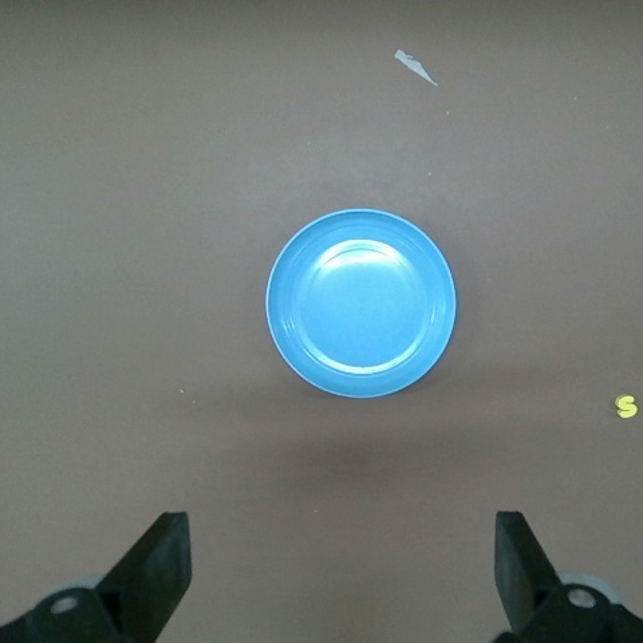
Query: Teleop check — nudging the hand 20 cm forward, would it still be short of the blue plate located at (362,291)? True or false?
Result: true
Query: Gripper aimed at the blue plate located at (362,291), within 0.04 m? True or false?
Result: false
